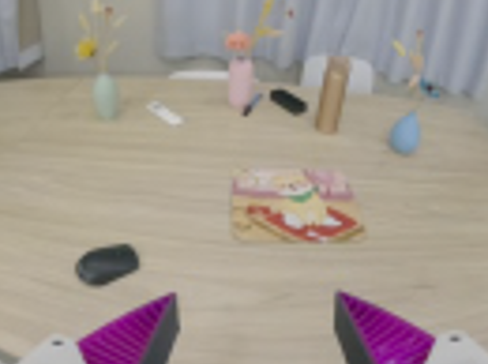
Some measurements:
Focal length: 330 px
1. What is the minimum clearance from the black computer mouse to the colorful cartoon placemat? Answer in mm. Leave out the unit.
180
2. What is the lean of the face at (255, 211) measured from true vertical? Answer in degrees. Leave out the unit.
90
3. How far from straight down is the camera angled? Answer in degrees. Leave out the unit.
50
